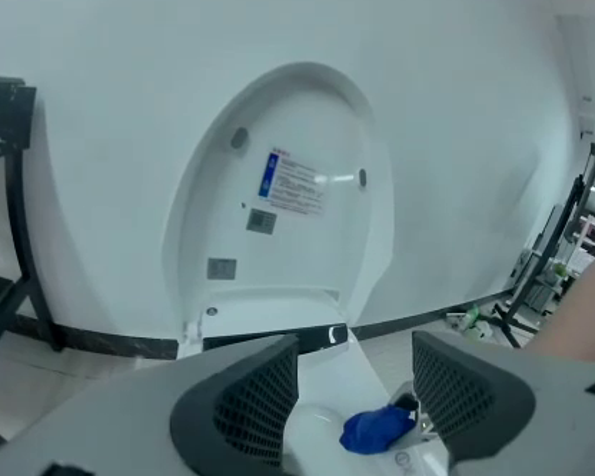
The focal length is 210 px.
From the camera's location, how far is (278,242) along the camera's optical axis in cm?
44.7

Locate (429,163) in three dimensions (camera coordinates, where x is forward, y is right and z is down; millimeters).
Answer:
(504, 361, -213)

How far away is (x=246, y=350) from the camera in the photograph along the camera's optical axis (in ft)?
0.311

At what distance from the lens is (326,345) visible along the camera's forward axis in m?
0.465

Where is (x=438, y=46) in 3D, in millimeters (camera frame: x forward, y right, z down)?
(361, 331, -513)

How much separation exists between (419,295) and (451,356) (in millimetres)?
822

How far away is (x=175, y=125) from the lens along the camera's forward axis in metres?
0.341

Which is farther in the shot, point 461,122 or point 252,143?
point 461,122

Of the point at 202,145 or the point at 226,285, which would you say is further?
the point at 226,285

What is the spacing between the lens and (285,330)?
44.1 cm

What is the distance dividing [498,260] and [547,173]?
676 mm

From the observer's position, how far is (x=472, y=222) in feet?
2.163

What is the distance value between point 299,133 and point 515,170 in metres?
0.990

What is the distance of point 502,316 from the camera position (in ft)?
3.481

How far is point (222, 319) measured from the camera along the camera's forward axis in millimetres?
426

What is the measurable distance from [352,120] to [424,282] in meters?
0.637

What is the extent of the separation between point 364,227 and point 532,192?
1.153 metres

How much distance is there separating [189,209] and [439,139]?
627 millimetres

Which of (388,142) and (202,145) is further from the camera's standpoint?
(388,142)

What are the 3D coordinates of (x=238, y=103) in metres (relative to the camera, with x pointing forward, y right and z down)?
(0.322, -0.105, -0.211)

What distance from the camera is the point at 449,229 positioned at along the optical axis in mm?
634
